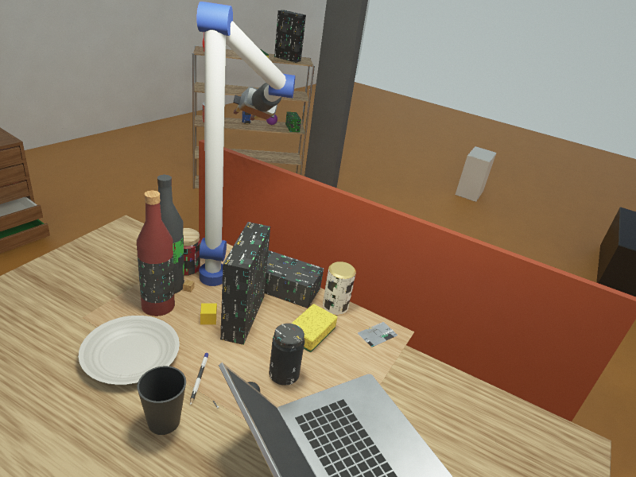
- Which has the larger depth value, the cup near (160, 390) or the block near (208, 313)? Answer in a sentence.
- I think the block.
- Does pixel (349, 289) lie farther from the camera than pixel (313, 260)? Yes or no?
- no
- does the bottle near (155, 261) sit further than 30 in away from the lens
Yes or no?
- yes
- Depth reading at the box near (292, 279)? Report lengths in inches. Answer in a sentence.
- The box near (292, 279) sits about 48.3 in away.
- For this image, determine the depth of pixel (156, 379). Report lengths in inches. Tell me briefly.
- 35.7 in, roughly.
- Is pixel (393, 400) out past 20 in from the camera? Yes or no?
- yes
- Please report the distance between the lens and pixel (463, 386). Report lengths in inches. Answer in a sentence.
- I'd say 43.0 in.
- Pixel (0, 438) is how far from the camera? Report lengths in inches. Tell me briefly.
- 33.7 in or so.
